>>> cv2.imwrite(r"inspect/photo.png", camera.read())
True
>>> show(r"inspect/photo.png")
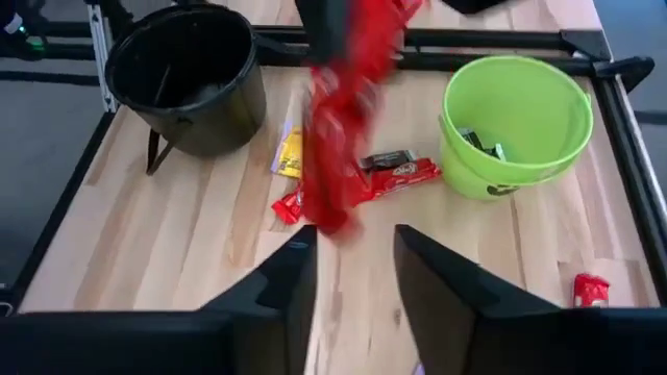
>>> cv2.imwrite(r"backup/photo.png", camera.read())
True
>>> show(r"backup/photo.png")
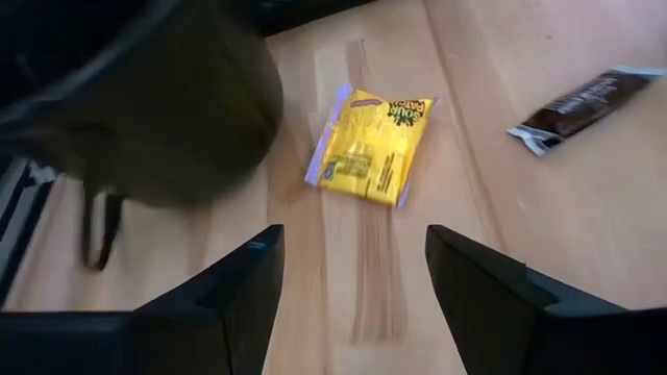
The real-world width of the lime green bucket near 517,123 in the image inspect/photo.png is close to 5.7 inches.
